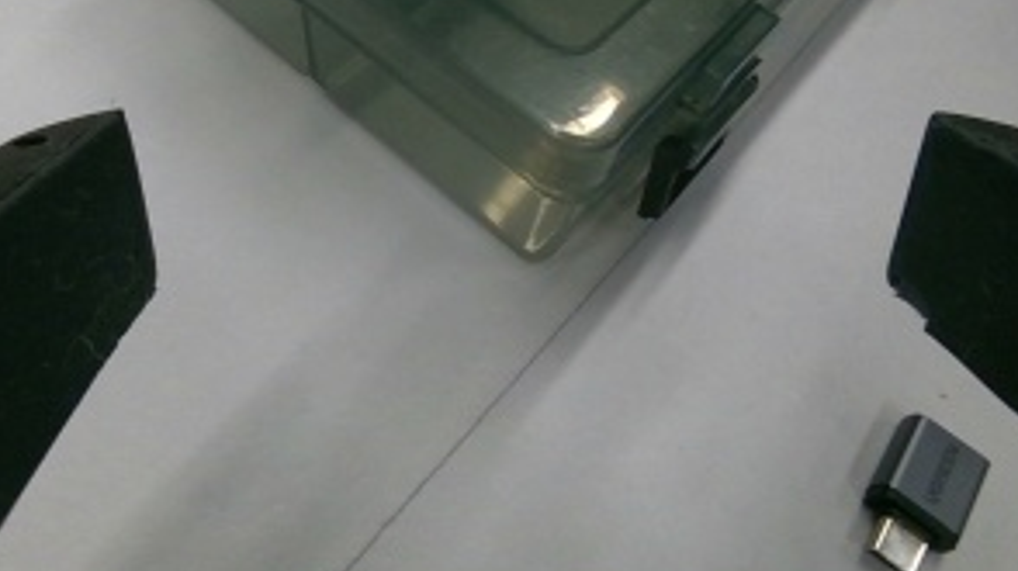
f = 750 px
### Depth estimate for the small dark adapter seen at (933, 468), please.
a. 131 millimetres b. 192 millimetres c. 90 millimetres
a

### What's the biggest dimension of the small dark adapter seen at (933, 468)?
a. 8 millimetres b. 25 millimetres c. 4 millimetres d. 14 millimetres
b

